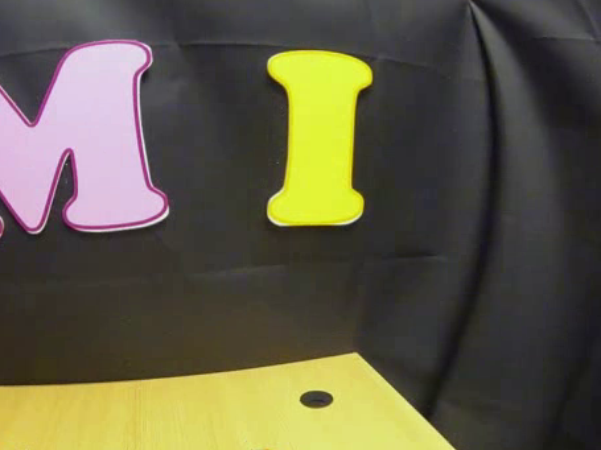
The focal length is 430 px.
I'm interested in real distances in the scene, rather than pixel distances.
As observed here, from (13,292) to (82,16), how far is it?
1.622ft

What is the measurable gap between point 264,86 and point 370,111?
0.183 meters

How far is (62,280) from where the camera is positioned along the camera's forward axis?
0.555 meters

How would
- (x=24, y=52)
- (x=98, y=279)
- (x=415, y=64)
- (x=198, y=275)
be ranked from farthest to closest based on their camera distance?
(x=415, y=64), (x=198, y=275), (x=98, y=279), (x=24, y=52)

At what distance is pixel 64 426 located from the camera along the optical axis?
1.605 ft

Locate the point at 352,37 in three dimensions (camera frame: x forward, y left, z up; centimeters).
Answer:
(65.2, -11.7, 34.7)

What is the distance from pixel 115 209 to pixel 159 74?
0.764ft

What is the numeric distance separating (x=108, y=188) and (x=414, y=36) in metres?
0.620

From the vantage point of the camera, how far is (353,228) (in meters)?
0.713

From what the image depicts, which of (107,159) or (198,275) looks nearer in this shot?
(107,159)

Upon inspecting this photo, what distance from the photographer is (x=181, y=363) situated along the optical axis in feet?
2.202

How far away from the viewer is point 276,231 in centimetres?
66.4

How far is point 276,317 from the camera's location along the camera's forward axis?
2.319 feet

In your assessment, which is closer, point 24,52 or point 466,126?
point 24,52

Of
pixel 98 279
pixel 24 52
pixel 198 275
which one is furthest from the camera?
pixel 198 275

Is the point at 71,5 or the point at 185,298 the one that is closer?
the point at 71,5

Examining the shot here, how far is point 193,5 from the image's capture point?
1.798ft

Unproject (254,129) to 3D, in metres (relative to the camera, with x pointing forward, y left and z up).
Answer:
(0.617, 0.060, 0.158)

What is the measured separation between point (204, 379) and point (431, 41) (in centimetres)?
81.6

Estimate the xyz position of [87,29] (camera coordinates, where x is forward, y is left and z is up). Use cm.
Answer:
(49.3, 26.3, 32.8)

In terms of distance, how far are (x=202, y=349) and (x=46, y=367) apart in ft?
0.905

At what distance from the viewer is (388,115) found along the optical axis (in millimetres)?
698

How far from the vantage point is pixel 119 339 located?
2.026 feet
